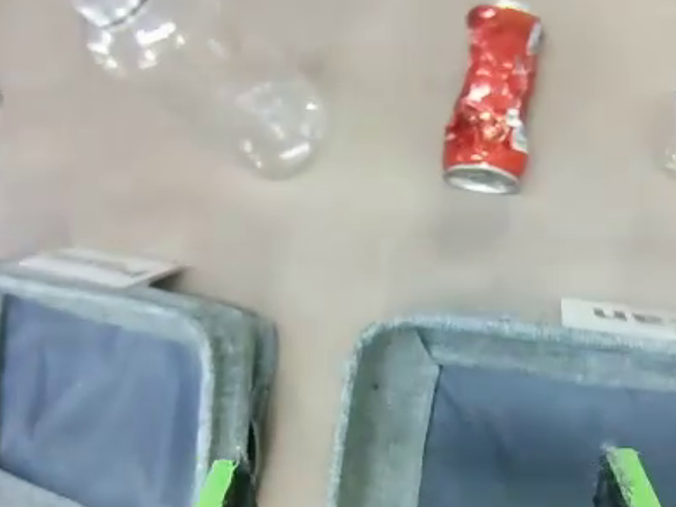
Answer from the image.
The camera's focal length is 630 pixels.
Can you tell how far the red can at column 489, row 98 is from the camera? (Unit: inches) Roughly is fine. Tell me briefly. 15 inches.
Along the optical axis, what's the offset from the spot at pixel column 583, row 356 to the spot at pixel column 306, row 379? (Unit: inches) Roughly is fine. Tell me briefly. About 2 inches.
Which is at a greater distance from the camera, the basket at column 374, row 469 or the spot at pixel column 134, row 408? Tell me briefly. Farther: the spot at pixel column 134, row 408
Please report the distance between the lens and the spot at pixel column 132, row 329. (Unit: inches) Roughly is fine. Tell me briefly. 18 inches from the camera.
